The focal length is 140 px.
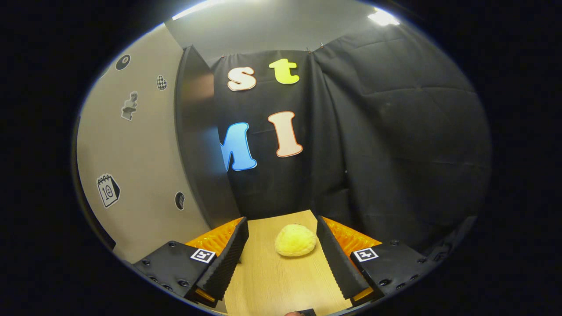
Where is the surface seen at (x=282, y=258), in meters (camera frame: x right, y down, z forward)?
(0.002, 0.446, 0.444)

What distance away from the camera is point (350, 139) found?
758 millimetres

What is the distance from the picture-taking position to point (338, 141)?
32.71 inches

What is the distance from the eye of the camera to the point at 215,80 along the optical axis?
2.473 feet

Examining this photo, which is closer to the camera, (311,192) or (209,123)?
(209,123)

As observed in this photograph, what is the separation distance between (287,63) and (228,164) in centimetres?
94.5

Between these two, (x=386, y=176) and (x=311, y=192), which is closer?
(x=386, y=176)

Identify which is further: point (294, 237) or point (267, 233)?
point (267, 233)

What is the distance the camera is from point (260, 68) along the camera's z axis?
0.811 meters

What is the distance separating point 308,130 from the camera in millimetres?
897

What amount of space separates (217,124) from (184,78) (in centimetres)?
55.6

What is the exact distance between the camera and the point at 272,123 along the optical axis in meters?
0.858

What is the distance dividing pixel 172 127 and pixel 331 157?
0.845 meters

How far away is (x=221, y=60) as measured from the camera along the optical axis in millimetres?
739

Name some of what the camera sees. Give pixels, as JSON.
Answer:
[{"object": "wooden table", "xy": [272, 281]}]

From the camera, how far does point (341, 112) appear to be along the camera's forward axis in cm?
77.1

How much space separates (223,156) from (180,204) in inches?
23.97

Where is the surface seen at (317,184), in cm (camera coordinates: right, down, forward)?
(23.8, 17.5, 92.4)
